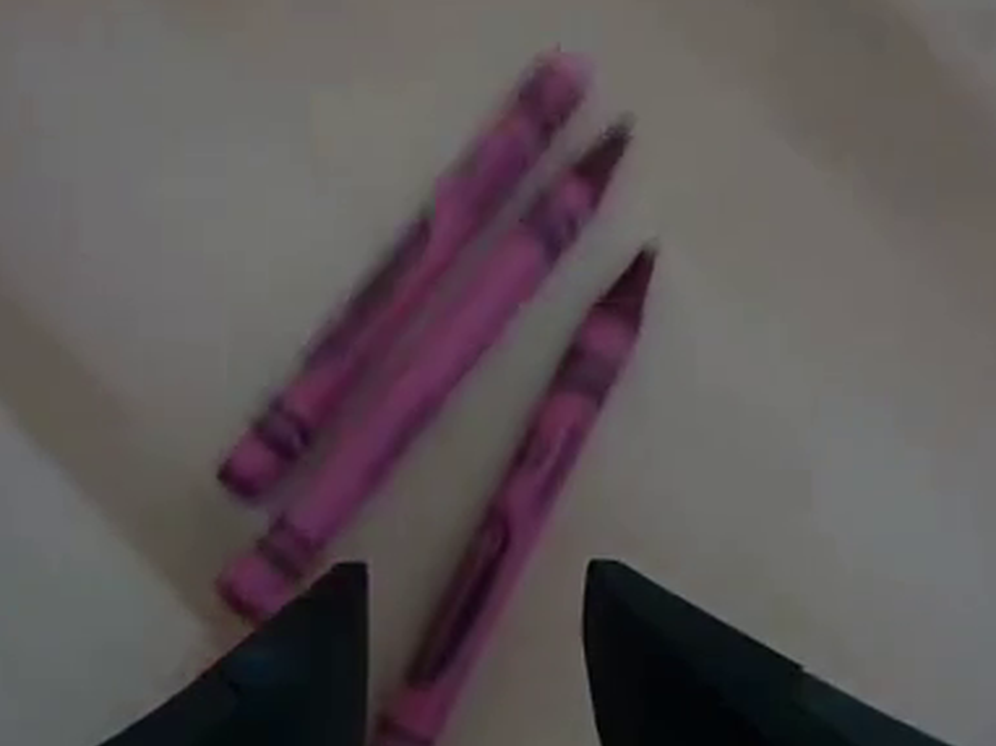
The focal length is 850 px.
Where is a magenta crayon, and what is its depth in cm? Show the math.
Pixel: (374, 319)
Edges: (234, 494), (575, 59)
Span in pixels = sqrt((575 - 234)**2 + (494 - 59)**2) = 553 px
True span ~ 8.4 cm
Depth = focal length * true span / span in pixels = 850 * 8.4 / 553 = 12.9 cm
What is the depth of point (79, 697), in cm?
13.0
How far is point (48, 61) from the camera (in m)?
0.13
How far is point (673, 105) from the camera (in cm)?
12.8
